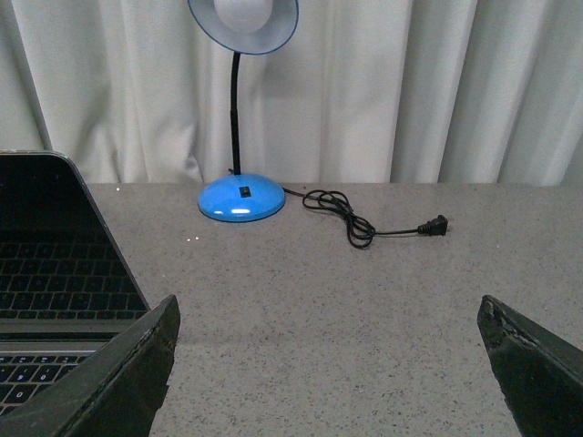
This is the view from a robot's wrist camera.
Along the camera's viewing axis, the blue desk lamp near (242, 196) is 565 millimeters out.
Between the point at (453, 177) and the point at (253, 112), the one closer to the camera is the point at (253, 112).
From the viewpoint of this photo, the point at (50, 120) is 607 millimeters away.
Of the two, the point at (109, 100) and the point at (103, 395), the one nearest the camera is the point at (103, 395).
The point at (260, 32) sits 406 millimeters from the camera.
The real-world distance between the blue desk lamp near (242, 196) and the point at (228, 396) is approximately 324 millimeters.
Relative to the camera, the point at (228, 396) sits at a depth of 302 millimeters.
